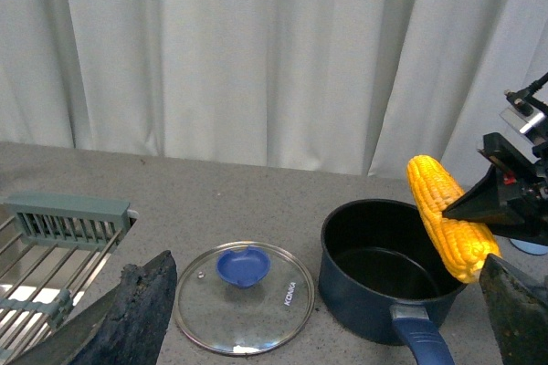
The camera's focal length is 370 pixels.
### Give me the side offset to the corn at 463,243, measured from the fingertips.
right by 135 millimetres

### sideways offset the pot at 386,286 vs gripper
right by 113 millimetres

### Based on the hand-eye camera, up or down to aim at the pot at 386,286?
down

### how far forward along the gripper's pointing direction is the pot at 386,286 relative to the finger tips
271 millimetres

